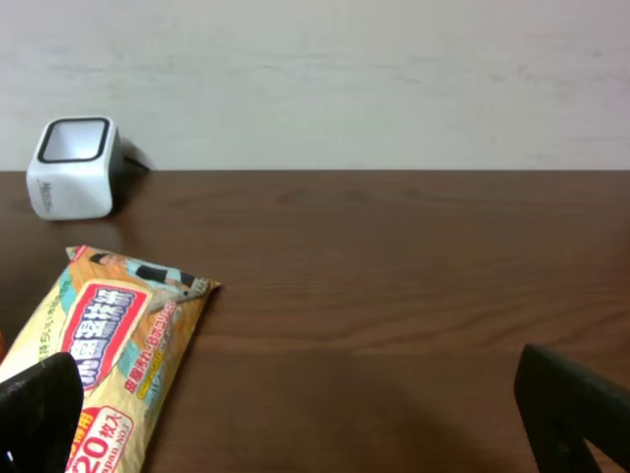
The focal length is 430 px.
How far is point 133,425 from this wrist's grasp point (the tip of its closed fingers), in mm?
171

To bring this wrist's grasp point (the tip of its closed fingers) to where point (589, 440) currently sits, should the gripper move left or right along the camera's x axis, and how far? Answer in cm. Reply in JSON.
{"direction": "right", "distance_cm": 5.2}

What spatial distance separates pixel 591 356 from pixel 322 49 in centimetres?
43.0

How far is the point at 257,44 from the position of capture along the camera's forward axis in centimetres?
52.2

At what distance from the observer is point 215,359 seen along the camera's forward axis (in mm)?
305

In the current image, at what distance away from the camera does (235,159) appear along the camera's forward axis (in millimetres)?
597

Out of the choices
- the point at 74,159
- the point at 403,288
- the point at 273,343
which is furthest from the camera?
the point at 74,159

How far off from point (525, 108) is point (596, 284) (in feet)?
0.950

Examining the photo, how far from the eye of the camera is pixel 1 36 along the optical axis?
19.55 inches

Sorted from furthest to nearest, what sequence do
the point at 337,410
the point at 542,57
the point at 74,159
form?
the point at 542,57 → the point at 74,159 → the point at 337,410

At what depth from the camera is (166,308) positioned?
0.937 feet

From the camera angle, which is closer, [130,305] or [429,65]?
[130,305]

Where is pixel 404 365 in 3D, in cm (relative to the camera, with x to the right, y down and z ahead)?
(6.3, 9.2, 30.5)

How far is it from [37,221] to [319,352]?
1.207 ft

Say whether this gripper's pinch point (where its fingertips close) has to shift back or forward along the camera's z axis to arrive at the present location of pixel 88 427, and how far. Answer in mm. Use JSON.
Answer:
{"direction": "forward", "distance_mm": 114}

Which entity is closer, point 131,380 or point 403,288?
point 131,380

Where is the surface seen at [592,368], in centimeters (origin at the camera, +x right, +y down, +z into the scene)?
(19.5, 9.3, 30.9)

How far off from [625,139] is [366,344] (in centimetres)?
54.1

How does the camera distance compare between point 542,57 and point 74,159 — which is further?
point 542,57

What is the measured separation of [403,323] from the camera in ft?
1.123

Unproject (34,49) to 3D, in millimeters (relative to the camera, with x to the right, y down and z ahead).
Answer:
(-349, -233, 507)

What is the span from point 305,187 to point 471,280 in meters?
0.247

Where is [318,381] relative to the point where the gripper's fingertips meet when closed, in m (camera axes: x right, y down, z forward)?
(0.007, 0.064, 0.196)

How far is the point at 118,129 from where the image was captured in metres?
0.564

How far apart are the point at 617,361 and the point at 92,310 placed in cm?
36.6

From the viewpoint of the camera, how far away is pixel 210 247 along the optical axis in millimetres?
429

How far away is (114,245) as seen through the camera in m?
0.430
